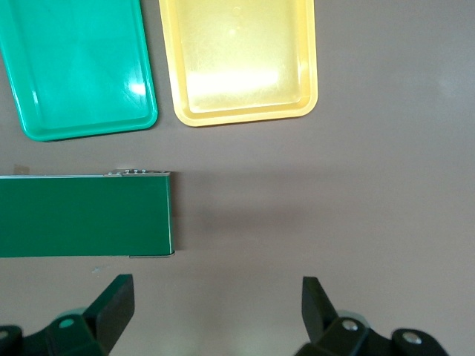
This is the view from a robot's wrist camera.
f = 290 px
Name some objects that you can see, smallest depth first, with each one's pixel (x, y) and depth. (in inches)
- green box: [127, 212], 20.3 in
- green plastic tray: [75, 68], 20.7 in
- yellow plastic tray: [229, 61], 20.9 in

